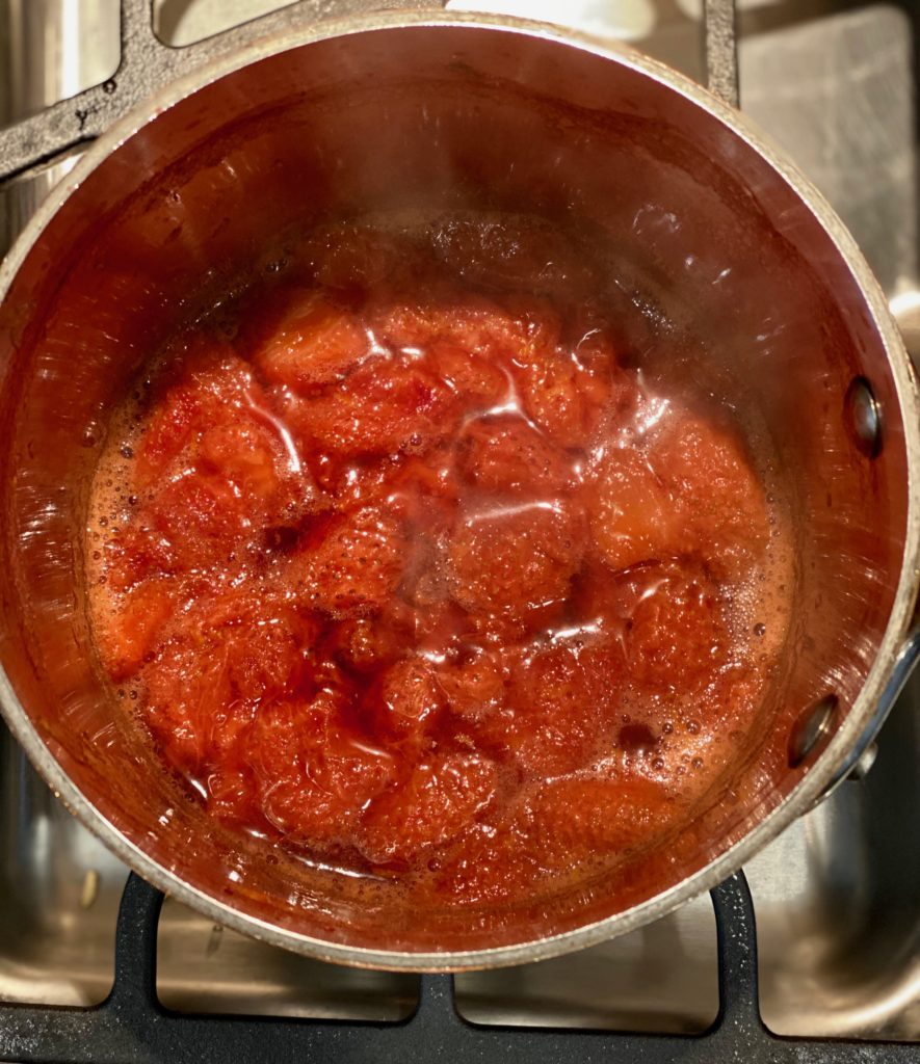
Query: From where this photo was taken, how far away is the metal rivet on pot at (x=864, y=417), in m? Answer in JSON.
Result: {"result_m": 0.269}
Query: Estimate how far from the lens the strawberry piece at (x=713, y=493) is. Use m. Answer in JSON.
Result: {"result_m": 0.303}
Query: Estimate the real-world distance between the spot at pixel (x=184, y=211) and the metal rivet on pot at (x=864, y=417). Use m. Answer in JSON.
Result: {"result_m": 0.131}
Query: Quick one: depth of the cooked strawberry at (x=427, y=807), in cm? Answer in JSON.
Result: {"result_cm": 29.1}
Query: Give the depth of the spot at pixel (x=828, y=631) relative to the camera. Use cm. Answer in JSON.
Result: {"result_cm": 28.5}
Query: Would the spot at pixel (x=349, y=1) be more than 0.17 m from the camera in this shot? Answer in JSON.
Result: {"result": true}
